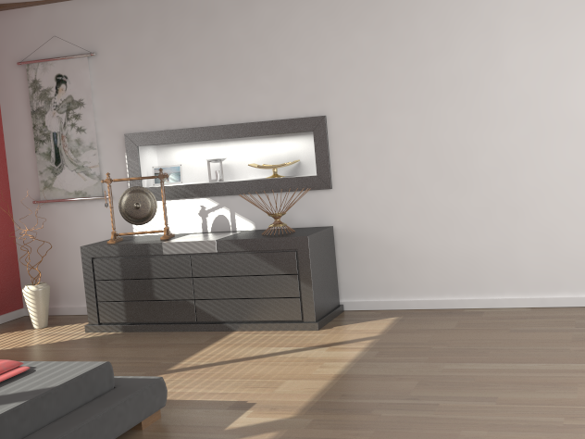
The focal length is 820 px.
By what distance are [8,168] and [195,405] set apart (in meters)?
3.49

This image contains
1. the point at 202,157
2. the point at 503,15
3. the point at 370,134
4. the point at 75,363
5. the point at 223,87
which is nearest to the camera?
the point at 75,363

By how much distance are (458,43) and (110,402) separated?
318cm

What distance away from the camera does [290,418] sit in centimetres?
365

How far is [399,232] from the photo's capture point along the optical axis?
557 centimetres

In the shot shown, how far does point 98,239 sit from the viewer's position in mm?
6458

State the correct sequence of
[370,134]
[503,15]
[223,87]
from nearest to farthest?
[503,15], [370,134], [223,87]

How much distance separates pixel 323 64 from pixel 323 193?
890 millimetres

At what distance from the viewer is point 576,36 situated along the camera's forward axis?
5003 millimetres

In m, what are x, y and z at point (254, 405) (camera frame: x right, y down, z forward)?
(-0.18, 0.87, 3.88)

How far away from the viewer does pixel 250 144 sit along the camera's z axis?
617 cm

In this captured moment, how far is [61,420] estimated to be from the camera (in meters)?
3.35

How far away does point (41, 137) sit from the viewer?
651 cm

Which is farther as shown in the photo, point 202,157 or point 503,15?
point 202,157

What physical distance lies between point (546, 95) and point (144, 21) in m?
2.94

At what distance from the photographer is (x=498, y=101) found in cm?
522

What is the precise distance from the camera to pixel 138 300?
573 centimetres

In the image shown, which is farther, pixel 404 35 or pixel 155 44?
pixel 155 44

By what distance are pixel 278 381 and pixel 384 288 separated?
163cm

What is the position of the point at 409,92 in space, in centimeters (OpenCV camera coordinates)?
(78, -85, 543)

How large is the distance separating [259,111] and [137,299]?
1.56 meters

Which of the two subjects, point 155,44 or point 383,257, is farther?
point 155,44

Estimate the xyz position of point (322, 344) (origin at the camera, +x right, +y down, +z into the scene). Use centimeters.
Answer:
(18, 74, 489)
